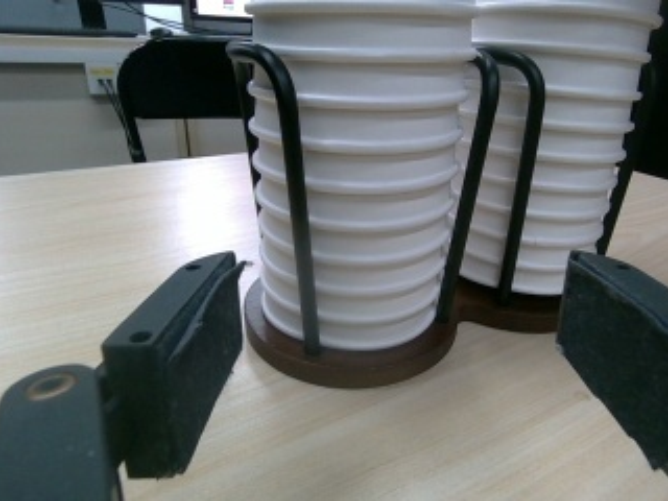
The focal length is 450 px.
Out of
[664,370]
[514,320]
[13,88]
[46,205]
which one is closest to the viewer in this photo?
[664,370]

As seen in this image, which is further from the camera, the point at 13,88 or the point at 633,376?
the point at 13,88

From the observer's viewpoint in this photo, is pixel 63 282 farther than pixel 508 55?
Yes

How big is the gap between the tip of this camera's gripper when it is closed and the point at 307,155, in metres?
0.067

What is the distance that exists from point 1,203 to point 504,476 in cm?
40.6

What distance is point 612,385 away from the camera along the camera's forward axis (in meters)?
0.080

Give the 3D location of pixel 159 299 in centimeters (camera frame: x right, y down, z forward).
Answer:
(-2.9, 0.8, 7.8)

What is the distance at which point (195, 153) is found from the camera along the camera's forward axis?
5.105 feet

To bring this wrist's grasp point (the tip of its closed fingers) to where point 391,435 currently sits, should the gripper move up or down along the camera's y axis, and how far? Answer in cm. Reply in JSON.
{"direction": "down", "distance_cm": 6.2}

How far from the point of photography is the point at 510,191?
0.686ft

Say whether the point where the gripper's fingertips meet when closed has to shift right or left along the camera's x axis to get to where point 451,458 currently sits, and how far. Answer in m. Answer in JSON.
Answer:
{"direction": "right", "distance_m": 0.027}

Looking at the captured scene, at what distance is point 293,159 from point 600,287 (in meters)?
0.103

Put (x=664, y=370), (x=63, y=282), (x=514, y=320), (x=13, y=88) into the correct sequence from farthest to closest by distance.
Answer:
(x=13, y=88), (x=63, y=282), (x=514, y=320), (x=664, y=370)

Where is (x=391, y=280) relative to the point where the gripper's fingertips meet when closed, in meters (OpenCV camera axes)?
(0.008, 0.005, 0.069)

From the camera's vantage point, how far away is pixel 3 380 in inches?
7.59

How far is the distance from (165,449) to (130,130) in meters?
1.095

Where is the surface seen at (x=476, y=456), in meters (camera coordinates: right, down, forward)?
(0.052, 0.074, 0.160)

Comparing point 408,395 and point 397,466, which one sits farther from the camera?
point 408,395

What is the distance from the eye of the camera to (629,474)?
15.2 centimetres

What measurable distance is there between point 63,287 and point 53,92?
1298 millimetres

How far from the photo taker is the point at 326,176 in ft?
0.529

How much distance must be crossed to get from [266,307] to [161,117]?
3.050 ft

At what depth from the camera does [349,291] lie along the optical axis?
18.0cm

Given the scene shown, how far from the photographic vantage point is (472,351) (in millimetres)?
213

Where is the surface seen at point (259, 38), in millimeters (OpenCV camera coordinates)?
(-26, -74, 159)

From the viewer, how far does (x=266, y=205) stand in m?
0.186

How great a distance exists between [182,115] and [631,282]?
3.497 ft
